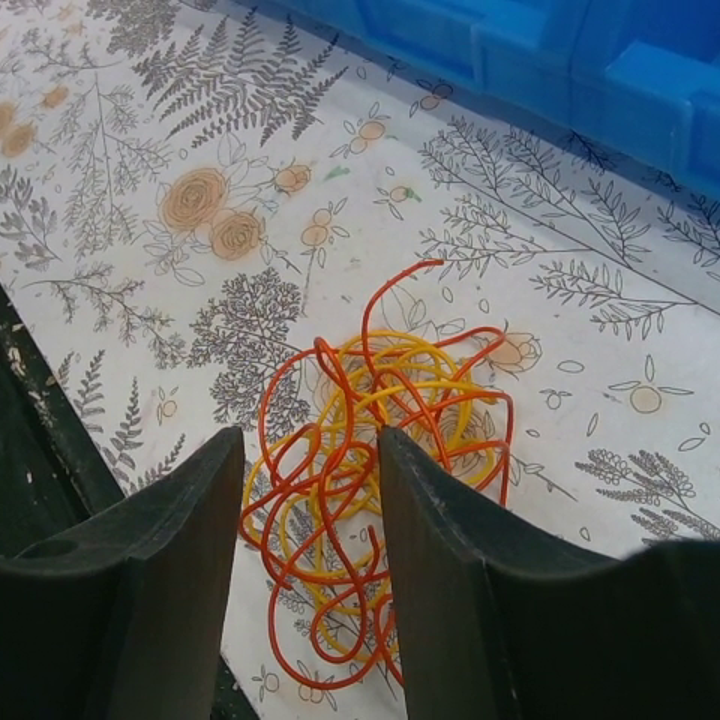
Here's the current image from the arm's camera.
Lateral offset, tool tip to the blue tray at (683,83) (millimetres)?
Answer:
108 mm right
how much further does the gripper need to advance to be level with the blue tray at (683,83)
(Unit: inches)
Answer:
around 4 in
